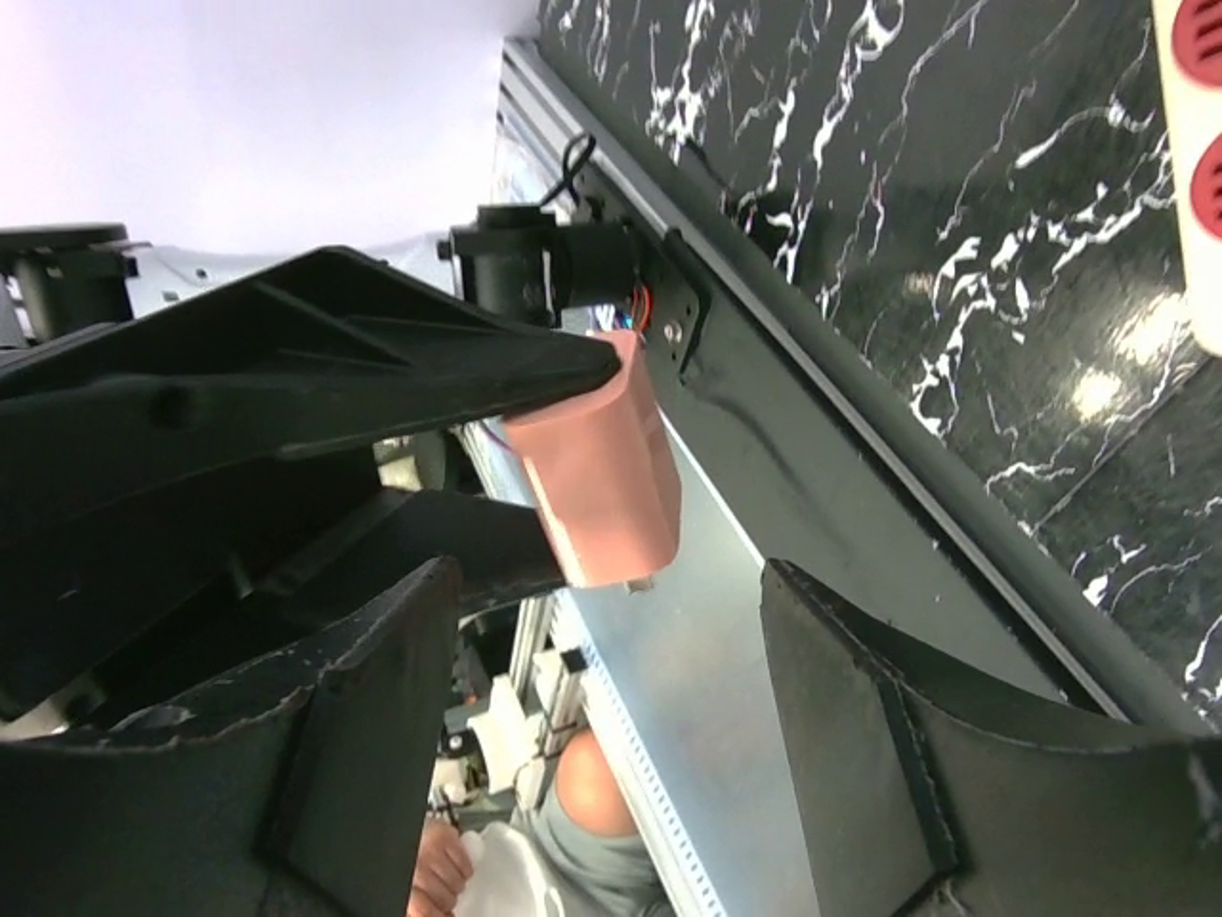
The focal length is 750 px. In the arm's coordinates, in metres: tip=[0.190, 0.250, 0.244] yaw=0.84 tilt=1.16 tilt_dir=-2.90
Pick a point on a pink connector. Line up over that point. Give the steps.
Pink connector: pixel (596, 457)
Where the gripper would land: right of the image
Gap right in the image ≈ -0.007 m
Gap up in the image ≈ 0.020 m
Image right, in the arm's axes = (cos(yaw), sin(yaw)) = (cos(0.84), sin(0.84)) = (0.667, 0.745)
Image up, in the arm's axes = (-sin(yaw), cos(yaw)) = (-0.745, 0.667)
Move = gap right × image right + gap up × image up = -0.007 × (0.667, 0.745) + 0.020 × (-0.745, 0.667) = (-0.020, 0.008) m
Goal = tip + move = (0.190, 0.250) + (-0.020, 0.008) = (0.170, 0.258) m
Distance to move = √((-0.020)² + 0.008²) = 0.022 m
Already lined up (within 0.02 m)? 0.022 ≥ 0.02, so no
